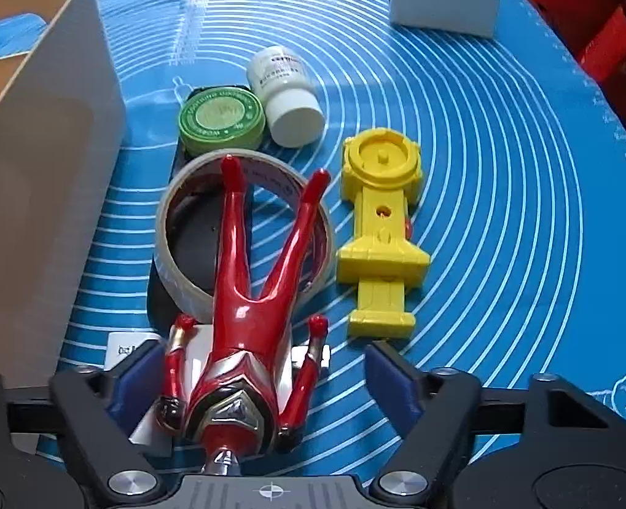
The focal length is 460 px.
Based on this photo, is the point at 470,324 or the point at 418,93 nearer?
the point at 470,324

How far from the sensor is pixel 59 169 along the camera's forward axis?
0.607ft

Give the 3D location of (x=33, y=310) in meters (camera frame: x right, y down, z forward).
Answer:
(-0.117, 0.025, 0.168)

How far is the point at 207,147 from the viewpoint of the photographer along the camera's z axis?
0.24 metres

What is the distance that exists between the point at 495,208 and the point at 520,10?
276 mm

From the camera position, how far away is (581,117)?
29.5cm

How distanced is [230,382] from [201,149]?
5.56 inches

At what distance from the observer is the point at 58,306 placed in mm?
193

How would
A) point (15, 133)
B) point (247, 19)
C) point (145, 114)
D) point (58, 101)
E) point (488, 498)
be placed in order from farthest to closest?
point (247, 19), point (145, 114), point (58, 101), point (15, 133), point (488, 498)

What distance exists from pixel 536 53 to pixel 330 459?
35.6cm

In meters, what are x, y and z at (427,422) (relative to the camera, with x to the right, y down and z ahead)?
(0.021, 0.030, 0.076)

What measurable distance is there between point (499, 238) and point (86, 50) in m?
0.24

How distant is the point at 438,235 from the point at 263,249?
0.09 metres

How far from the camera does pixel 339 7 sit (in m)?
0.37

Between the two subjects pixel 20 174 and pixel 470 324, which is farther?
pixel 470 324

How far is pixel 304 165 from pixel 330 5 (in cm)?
20.5

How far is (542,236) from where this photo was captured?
0.24 m

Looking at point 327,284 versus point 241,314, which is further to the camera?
point 327,284

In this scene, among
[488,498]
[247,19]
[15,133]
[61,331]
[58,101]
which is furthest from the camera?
[247,19]

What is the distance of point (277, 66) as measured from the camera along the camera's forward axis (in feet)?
0.85

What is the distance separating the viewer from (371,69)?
0.32 meters

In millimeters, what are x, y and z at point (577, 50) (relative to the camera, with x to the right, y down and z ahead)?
(608, -450, 839)

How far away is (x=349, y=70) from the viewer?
0.32 meters
